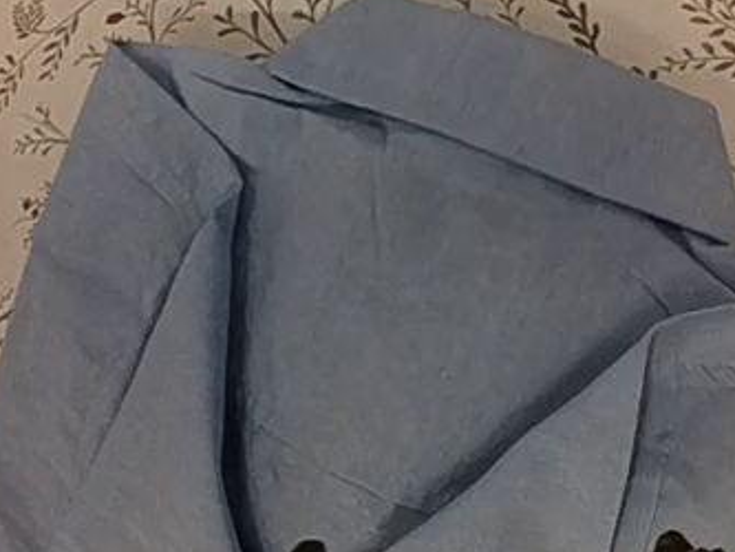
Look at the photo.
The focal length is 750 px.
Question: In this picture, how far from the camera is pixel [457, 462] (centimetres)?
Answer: 20.3 cm

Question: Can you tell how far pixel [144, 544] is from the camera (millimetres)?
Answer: 233 mm

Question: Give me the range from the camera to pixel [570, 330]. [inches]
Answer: 7.8 in

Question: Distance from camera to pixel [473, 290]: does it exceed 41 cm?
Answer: Nope

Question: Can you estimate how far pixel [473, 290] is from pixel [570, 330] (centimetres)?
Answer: 3.1 cm

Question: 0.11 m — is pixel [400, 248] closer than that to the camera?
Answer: Nope

